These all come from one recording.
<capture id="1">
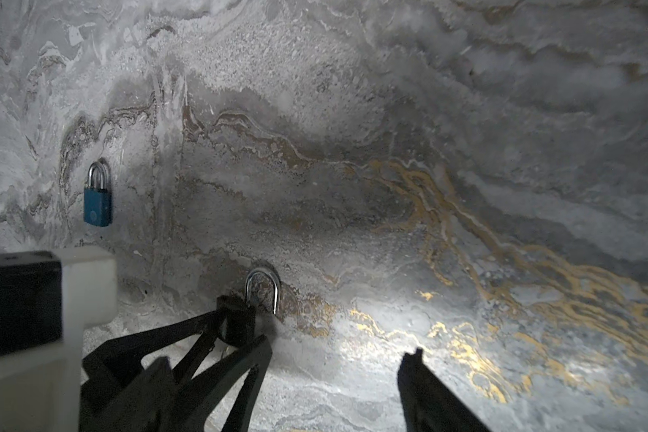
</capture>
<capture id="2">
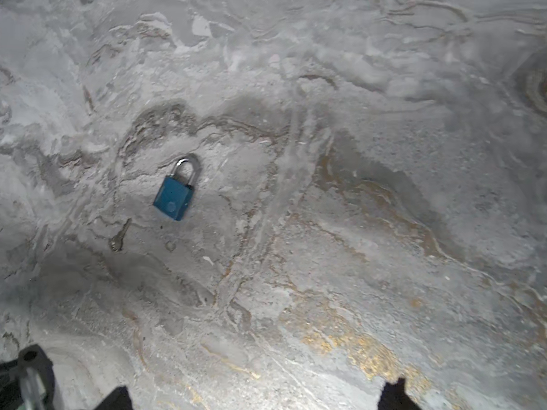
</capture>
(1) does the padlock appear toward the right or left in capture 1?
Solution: left
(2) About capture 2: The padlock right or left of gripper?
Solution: left
